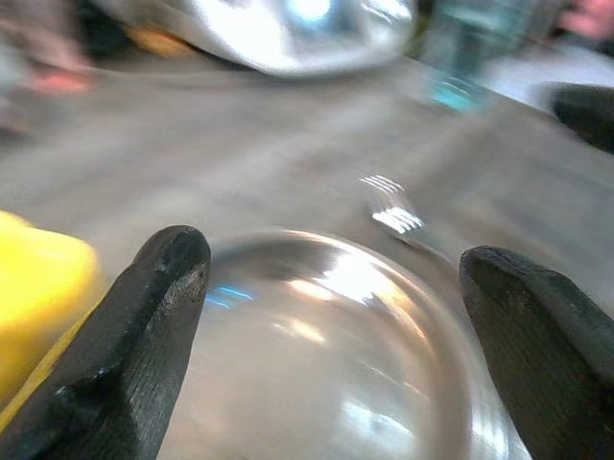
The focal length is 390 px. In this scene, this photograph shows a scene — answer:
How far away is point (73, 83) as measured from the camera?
0.386m

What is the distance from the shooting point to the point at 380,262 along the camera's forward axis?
0.208m

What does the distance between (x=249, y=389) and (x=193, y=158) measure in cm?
19.9

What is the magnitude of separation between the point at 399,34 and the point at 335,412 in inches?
18.92

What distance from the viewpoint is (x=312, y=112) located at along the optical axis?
1.271 ft

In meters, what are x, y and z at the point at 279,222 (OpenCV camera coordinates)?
(-0.020, -0.005, 0.261)

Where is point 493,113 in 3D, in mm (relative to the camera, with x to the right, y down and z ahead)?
(203, -128, 426)

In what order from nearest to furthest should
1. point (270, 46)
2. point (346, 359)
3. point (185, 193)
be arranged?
point (346, 359)
point (185, 193)
point (270, 46)

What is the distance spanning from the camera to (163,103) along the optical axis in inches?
14.76

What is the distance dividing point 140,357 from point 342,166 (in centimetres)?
27.4

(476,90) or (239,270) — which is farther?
(476,90)

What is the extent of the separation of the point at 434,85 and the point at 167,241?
1.433ft

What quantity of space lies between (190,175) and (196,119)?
3.52 inches

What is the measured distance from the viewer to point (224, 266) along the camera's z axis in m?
0.204

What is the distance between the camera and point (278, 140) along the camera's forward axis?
1.125ft

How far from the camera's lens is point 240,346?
0.188 m

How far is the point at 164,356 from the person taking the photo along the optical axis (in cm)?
7.2

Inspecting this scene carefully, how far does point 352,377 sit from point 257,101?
302mm

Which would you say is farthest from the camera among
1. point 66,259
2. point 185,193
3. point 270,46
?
point 270,46

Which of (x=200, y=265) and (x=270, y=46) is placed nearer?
(x=200, y=265)

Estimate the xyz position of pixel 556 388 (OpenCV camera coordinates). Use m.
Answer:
(0.042, 0.027, 0.066)

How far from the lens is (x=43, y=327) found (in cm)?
15.7

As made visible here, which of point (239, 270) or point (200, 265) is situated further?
point (239, 270)
